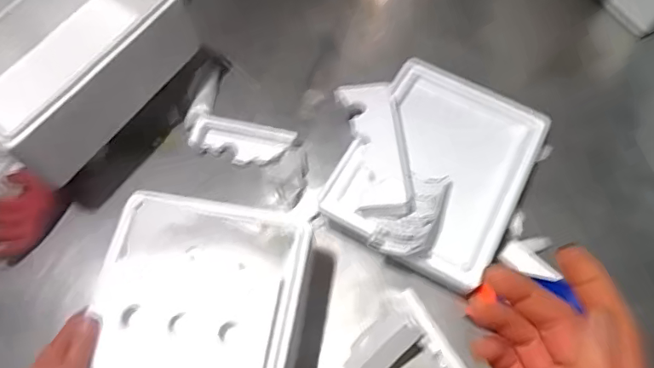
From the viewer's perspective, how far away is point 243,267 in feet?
1.890

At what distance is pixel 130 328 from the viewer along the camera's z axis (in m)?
0.560

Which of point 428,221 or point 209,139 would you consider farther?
point 209,139

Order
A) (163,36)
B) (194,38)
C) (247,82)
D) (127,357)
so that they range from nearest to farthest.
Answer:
1. (127,357)
2. (163,36)
3. (194,38)
4. (247,82)

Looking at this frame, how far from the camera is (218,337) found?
55.1 cm

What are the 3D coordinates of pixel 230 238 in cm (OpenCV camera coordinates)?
(-11.0, 6.3, 59.1)

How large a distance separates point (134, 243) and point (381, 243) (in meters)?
0.291

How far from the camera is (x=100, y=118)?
26.79 inches

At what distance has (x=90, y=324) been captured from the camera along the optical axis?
1.829 feet

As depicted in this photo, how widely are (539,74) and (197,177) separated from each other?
1.946 ft

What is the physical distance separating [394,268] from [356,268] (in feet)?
0.172

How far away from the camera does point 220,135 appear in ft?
2.537

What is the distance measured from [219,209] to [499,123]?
414 millimetres

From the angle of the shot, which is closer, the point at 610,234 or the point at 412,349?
the point at 412,349

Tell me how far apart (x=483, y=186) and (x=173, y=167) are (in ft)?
1.487

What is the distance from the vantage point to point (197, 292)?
0.570 m

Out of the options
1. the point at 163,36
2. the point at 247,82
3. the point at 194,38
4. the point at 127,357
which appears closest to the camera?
the point at 127,357

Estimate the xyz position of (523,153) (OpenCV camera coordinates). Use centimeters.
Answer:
(27.4, -4.2, 72.4)

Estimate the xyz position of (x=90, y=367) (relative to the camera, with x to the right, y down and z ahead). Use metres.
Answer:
(-0.248, 0.193, 0.545)

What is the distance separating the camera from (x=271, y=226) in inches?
24.05

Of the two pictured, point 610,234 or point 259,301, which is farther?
point 610,234

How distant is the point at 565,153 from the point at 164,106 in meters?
0.621

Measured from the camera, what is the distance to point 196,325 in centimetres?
55.7
